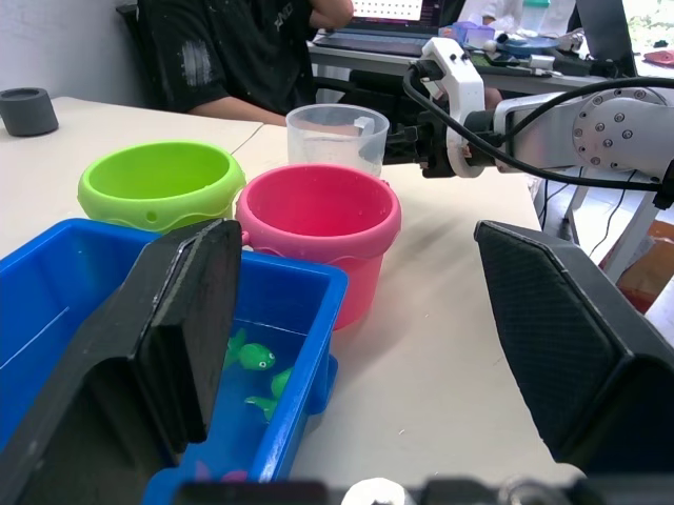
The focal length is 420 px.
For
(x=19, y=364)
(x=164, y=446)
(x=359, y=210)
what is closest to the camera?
(x=164, y=446)

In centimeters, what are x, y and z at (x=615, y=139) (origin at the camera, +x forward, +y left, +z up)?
(27.6, -19.3, 7.5)

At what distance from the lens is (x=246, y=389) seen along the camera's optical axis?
0.253 m

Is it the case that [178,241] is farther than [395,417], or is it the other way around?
[395,417]

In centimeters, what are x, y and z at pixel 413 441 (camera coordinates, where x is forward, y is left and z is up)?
(24.0, -4.7, -11.5)

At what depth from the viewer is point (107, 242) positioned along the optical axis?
0.900ft

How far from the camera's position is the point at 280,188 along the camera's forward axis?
0.330 m

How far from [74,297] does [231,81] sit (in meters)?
0.775

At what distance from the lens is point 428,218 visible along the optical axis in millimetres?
459

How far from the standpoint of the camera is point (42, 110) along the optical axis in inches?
24.46

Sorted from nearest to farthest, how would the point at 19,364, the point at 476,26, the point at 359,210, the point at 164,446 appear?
the point at 164,446 < the point at 19,364 < the point at 359,210 < the point at 476,26

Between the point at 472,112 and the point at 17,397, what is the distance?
390 mm

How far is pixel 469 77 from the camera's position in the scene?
1.160 feet

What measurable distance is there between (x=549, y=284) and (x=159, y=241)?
0.068 metres

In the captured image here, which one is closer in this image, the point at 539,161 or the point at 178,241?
the point at 178,241

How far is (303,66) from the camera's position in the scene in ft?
3.354

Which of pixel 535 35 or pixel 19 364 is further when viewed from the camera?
pixel 535 35

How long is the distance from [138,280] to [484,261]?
7.3 centimetres

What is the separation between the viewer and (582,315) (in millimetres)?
61

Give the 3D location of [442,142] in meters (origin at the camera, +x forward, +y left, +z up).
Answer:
(0.367, -0.097, 0.095)

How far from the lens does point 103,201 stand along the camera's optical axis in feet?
0.910

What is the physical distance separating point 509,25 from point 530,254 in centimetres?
146.2

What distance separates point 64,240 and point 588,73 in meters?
1.171
